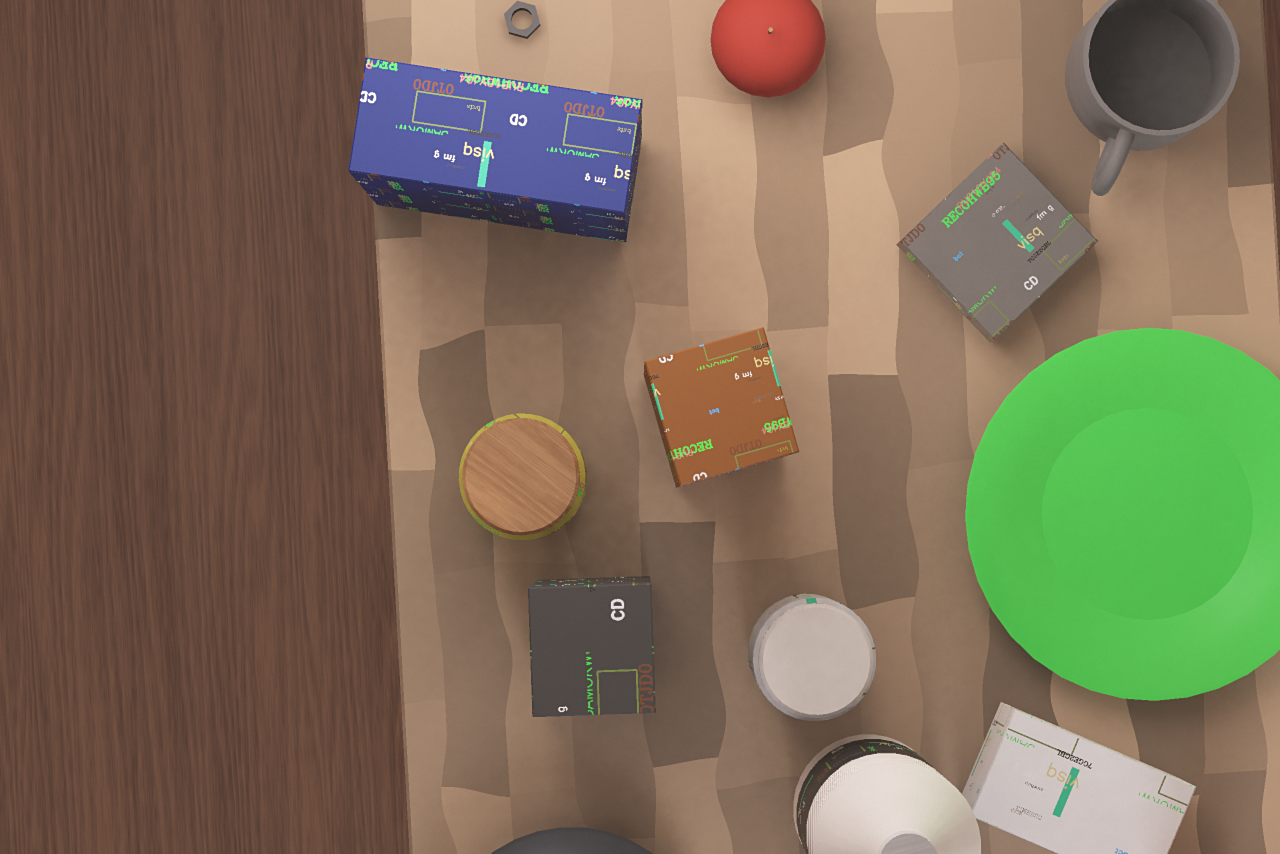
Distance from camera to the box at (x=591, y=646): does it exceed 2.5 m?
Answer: no
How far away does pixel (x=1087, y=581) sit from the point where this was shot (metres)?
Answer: 2.05
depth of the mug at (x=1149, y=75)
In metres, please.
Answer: 2.06
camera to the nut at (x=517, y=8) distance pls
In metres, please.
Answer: 2.05
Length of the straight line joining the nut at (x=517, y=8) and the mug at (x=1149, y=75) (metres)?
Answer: 0.38
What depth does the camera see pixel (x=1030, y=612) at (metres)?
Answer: 2.04
